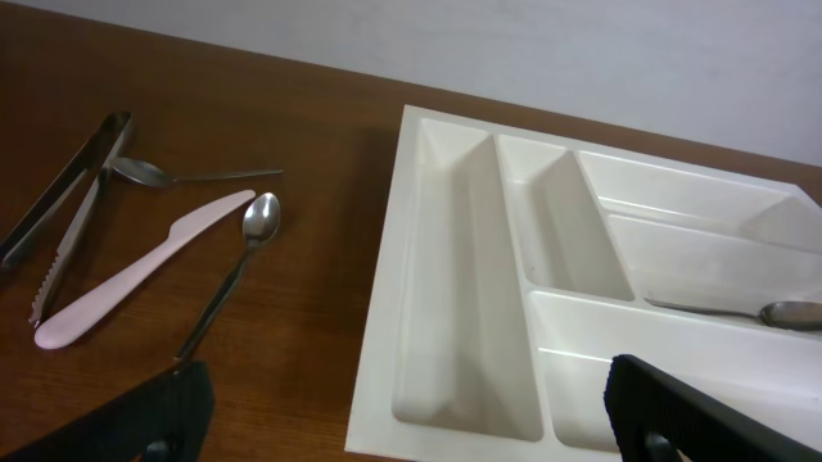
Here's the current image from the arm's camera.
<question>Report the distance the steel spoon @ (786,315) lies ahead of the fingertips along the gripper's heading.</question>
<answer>Approx. 20.9 cm.</answer>
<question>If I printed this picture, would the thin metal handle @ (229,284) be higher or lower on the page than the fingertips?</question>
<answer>The thin metal handle @ (229,284) is higher in the picture.</answer>
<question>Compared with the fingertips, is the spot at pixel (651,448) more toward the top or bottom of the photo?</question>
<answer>The spot at pixel (651,448) is closer to the bottom edge than the fingertips.</answer>
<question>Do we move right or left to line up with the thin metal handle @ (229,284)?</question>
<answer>Going by the photo, left.</answer>
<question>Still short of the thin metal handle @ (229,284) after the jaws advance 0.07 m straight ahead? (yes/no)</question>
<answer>Yes.</answer>
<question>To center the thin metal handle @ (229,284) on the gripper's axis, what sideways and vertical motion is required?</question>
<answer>Shift 12.2 cm left and 8.1 cm down.</answer>
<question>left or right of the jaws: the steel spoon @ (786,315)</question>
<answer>I'm going with right.</answer>
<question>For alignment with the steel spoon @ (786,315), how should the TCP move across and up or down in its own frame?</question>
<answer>It's 31.2 cm right and 14.1 cm down.</answer>
